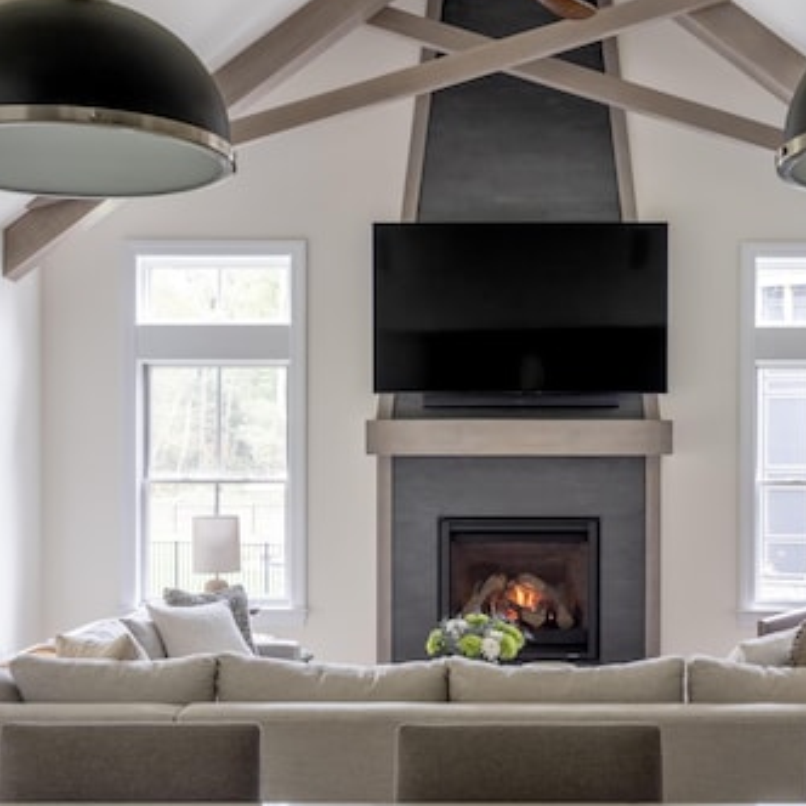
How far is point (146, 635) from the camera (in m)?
5.469
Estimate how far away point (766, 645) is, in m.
4.402
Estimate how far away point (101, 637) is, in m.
4.621
